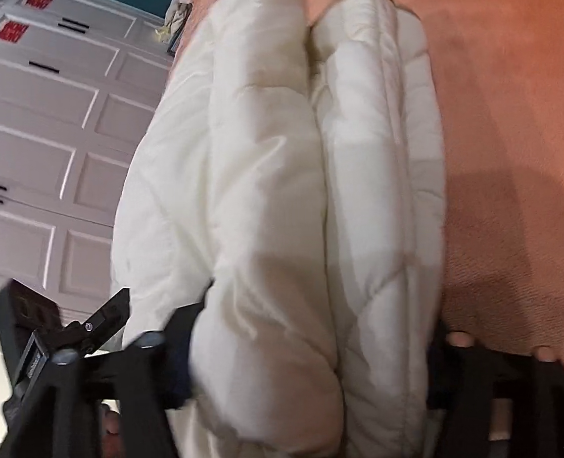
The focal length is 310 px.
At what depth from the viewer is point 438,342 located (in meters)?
0.078

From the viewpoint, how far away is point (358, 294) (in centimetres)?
8.2

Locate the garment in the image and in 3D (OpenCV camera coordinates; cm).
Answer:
(304,121), at (0.7, -3.5, 9.7)

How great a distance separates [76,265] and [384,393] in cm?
135.6

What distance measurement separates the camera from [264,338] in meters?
0.075

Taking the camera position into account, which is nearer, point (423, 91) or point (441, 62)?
point (423, 91)

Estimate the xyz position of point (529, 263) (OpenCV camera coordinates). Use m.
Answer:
(0.085, 0.015, 0.082)

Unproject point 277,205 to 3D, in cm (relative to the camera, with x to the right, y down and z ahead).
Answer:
(-0.1, -0.7, 8.7)

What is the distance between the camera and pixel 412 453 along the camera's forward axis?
0.068 meters

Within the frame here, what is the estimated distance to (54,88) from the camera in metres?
1.178

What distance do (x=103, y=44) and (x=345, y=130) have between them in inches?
81.30

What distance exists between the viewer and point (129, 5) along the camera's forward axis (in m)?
1.602

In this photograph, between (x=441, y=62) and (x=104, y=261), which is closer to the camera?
(x=441, y=62)

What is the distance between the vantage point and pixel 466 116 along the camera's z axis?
0.362 feet

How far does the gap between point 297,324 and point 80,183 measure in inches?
57.66

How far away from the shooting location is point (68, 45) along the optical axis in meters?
1.272

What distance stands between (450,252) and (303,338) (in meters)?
0.071
